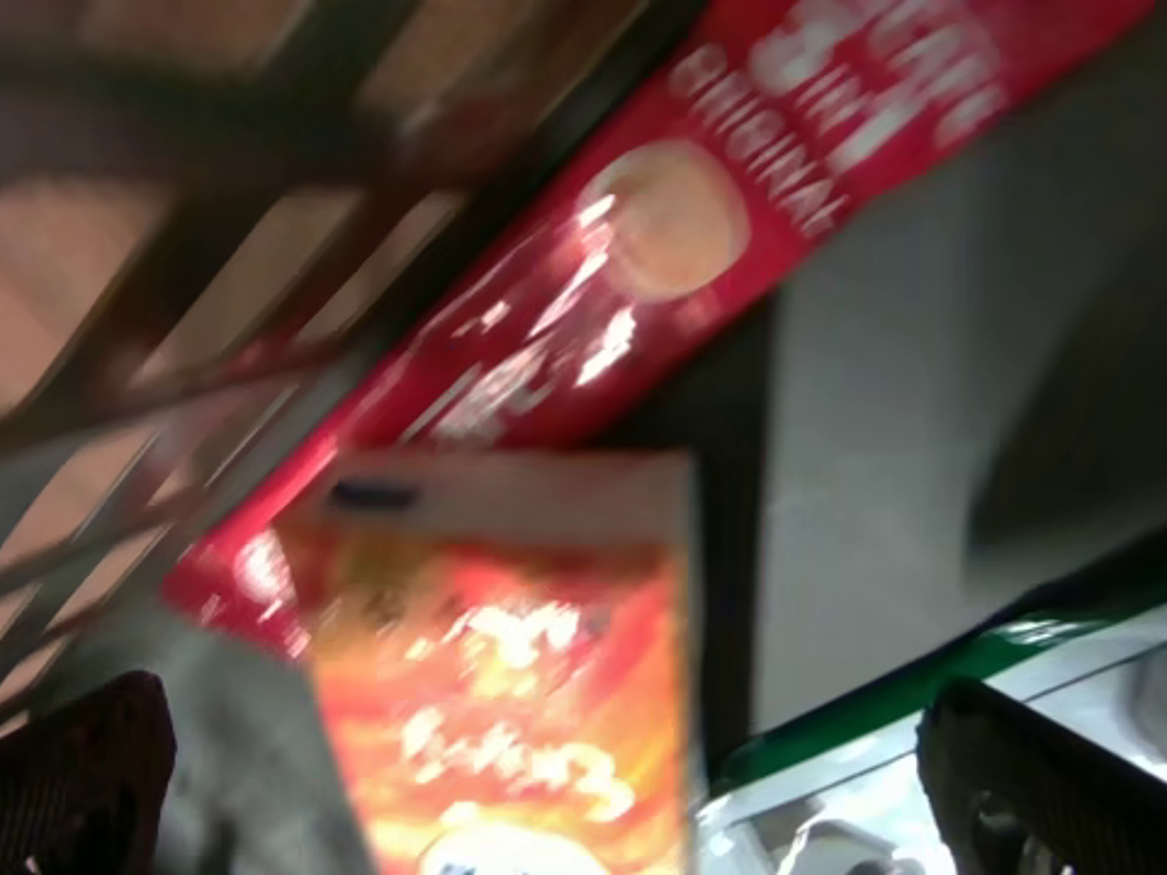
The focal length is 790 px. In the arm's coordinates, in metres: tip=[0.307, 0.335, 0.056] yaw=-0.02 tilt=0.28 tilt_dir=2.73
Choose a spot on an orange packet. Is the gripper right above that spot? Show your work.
Orange packet: pixel (511, 681)
Going straight down, the gripper lands at: (536, 706)
Gap right in the picture ≈ -0.003 m
Gap up in the picture ≈ 0.004 m
Picture right, in the arm's axes = (cos(yaw), sin(yaw)) = (cos(-0.02), sin(-0.02)) = (1.000, -0.020)
Picture up, in the arm's axes = (-sin(yaw), cos(yaw)) = (0.020, 1.000)
Move = gap right * picture right + gap up * picture up = -0.003 * (1.000, -0.020) + 0.004 * (0.020, 1.000) = (-0.003, 0.004) m
Goal = tip + move = (0.307, 0.335) + (-0.003, 0.004) = (0.304, 0.339) m
Length of the move = sqrt((-0.003)^2 + 0.004^2) = 0.005 m
Lined up (within 0.02 m)? 0.005 < 0.02, so yes
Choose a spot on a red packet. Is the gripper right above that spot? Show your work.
Red packet: pixel (730, 198)
Going straight down, the gripper lands at: (536, 706)
Gap right in the picture ≈ 0.018 m
Gap up in the picture ≈ 0.059 m
Picture right, in the arm's axes = (cos(yaw), sin(yaw)) = (cos(-0.02), sin(-0.02)) = (1.000, -0.020)
Picture up, in the arm's axes = (-sin(yaw), cos(yaw)) = (0.020, 1.000)
Move = gap right * picture right + gap up * picture up = 0.018 * (1.000, -0.020) + 0.059 * (0.020, 1.000) = (0.019, 0.059) m
Goal = tip + move = (0.307, 0.335) + (0.019, 0.059) = (0.326, 0.394) m
Length of the move = sqrt(0.019^2 + 0.059^2) = 0.062 m
Lined up (within 0.02 m)? 0.062 >= 0.02, so no
